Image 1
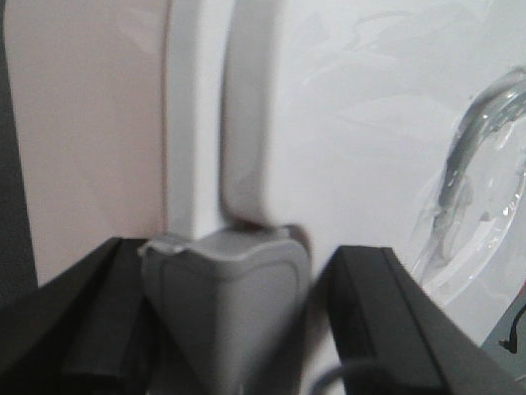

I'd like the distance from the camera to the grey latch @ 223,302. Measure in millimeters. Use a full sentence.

The z-distance from the camera to the grey latch @ 223,302 is 87 mm.

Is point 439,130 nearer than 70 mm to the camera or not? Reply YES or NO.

NO

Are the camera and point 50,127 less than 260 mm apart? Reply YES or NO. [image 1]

YES

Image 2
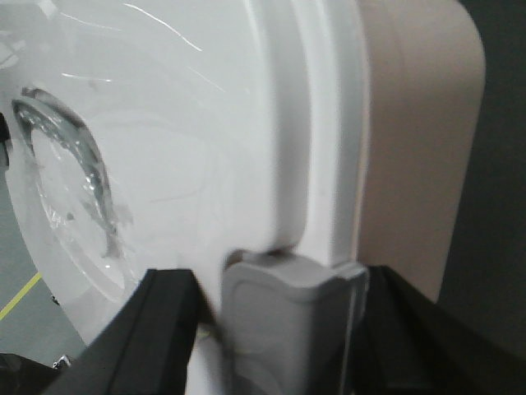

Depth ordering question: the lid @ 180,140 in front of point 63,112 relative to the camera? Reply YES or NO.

YES

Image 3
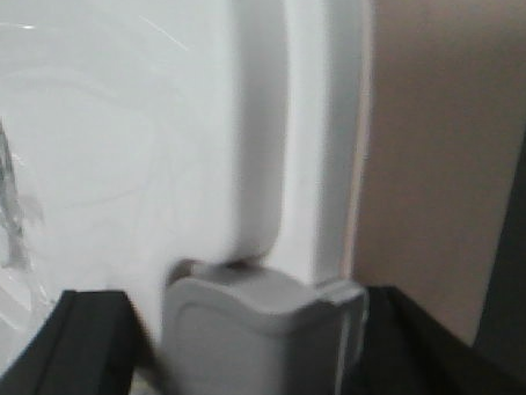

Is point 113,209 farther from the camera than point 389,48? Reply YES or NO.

YES

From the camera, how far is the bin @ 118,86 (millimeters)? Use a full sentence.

The bin @ 118,86 lies at roughly 102 mm from the camera.

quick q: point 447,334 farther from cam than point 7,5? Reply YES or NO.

NO

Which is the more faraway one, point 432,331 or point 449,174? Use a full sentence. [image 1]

From the camera's viewpoint, the farther of point 432,331 and point 449,174 is point 449,174.

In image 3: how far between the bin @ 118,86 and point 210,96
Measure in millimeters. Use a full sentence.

In the real scene, the bin @ 118,86 and point 210,96 are separated by 26 mm, point to point.

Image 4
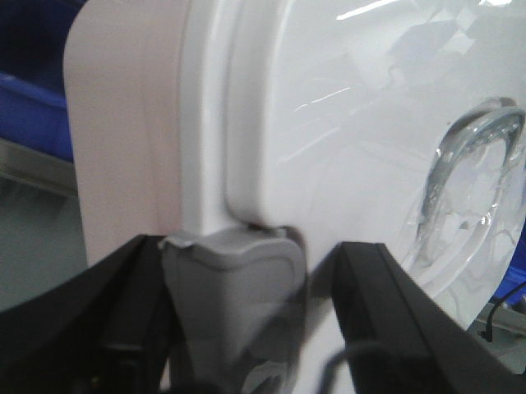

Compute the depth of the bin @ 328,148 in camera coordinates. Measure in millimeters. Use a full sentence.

The estimated depth of the bin @ 328,148 from the camera is 107 mm.

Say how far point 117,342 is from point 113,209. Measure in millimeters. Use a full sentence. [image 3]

Point 113,209 lies at a distance from point 117,342 of about 32 mm.

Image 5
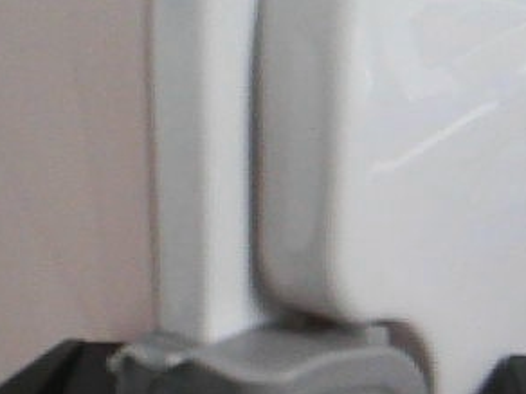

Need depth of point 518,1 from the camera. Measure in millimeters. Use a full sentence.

Point 518,1 lies at roughly 96 mm from the camera.

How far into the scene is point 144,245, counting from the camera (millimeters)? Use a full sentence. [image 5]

The photo places point 144,245 at a depth of 95 mm.

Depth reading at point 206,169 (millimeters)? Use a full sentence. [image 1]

The distance between the lens and point 206,169 is 89 mm.

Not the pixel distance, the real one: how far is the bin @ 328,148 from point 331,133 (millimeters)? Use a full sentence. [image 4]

The bin @ 328,148 and point 331,133 are 4 mm apart.

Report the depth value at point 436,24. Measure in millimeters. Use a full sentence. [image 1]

In camera coordinates, point 436,24 has a depth of 119 mm.

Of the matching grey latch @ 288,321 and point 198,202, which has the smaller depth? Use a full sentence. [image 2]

Of the matching grey latch @ 288,321 and point 198,202, the lower depth value goes to the matching grey latch @ 288,321.

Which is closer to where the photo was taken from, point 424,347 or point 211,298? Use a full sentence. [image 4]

For point 424,347 versus point 211,298, closer to the camera is point 424,347.

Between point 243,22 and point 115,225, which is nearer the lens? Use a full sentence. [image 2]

Comparing point 115,225 and point 243,22, the smaller distance from the camera belongs to point 243,22.

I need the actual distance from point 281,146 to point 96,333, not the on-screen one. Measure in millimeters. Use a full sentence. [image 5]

Going straight from point 281,146 to point 96,333 covers 36 mm.

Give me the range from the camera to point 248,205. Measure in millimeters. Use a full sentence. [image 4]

The camera is separated from point 248,205 by 93 mm.

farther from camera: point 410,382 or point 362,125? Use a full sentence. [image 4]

For point 410,382 versus point 362,125, the deeper object is point 362,125.

